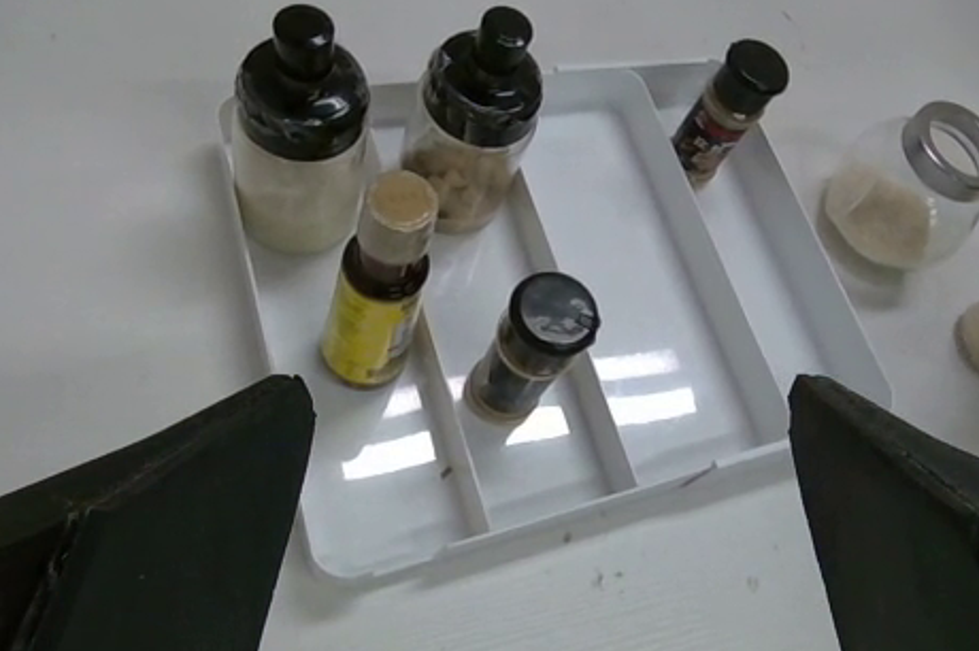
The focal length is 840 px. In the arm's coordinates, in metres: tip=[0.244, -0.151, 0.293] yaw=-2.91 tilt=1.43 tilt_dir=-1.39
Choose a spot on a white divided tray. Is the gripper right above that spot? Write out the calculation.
White divided tray: pixel (699, 277)
Going straight down, the gripper lands at: (373, 632)
Offset right in the picture ≈ 0.174 m
Offset up in the picture ≈ 0.215 m
Picture right, in the arm's axes = (cos(yaw), sin(yaw)) = (cos(-2.91), sin(-2.91)) = (-0.973, -0.230)
Picture up, in the arm's axes = (-sin(yaw), cos(yaw)) = (0.230, -0.973)
Move = offset right * picture right + offset up * picture up = 0.174 * (-0.973, -0.230) + 0.215 * (0.230, -0.973) = (-0.120, -0.249) m
New position = tip + move = (0.244, -0.151) + (-0.120, -0.249) = (0.124, -0.400) m
Distance to move = sqrt((-0.120)^2 + (-0.249)^2) = 0.276 m
Lined up (within 0.02 m)? 0.276 >= 0.02, so no
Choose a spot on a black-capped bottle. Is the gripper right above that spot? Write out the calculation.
Black-capped bottle: pixel (469, 139)
Going straight down, the gripper lands at: (373, 632)
Offset right in the picture ≈ 0.011 m
Offset up in the picture ≈ 0.215 m
Picture right, in the arm's axes = (cos(yaw), sin(yaw)) = (cos(-2.91), sin(-2.91)) = (-0.973, -0.230)
Picture up, in the arm's axes = (-sin(yaw), cos(yaw)) = (0.230, -0.973)
Move = offset right * picture right + offset up * picture up = 0.011 * (-0.973, -0.230) + 0.215 * (0.230, -0.973) = (0.039, -0.212) m
New position = tip + move = (0.244, -0.151) + (0.039, -0.212) = (0.283, -0.363) m
Distance to move = sqrt(0.039^2 + (-0.212)^2) = 0.216 m
Lined up (within 0.02 m)? 0.216 >= 0.02, so no
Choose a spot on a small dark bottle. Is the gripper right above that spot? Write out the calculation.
Small dark bottle: pixel (752, 77)
Going straight down, the gripper lands at: (373, 632)
Offset right in the picture ≈ 0.168 m
Offset up in the picture ≈ 0.290 m
Picture right, in the arm's axes = (cos(yaw), sin(yaw)) = (cos(-2.91), sin(-2.91)) = (-0.973, -0.230)
Picture up, in the arm's axes = (-sin(yaw), cos(yaw)) = (0.230, -0.973)
Move = offset right * picture right + offset up * picture up = 0.168 * (-0.973, -0.230) + 0.290 * (0.230, -0.973) = (-0.097, -0.321) m
New position = tip + move = (0.244, -0.151) + (-0.097, -0.321) = (0.147, -0.472) m
Distance to move = sqrt((-0.097)^2 + (-0.321)^2) = 0.335 m
Lined up (within 0.02 m)? 0.335 >= 0.02, so no
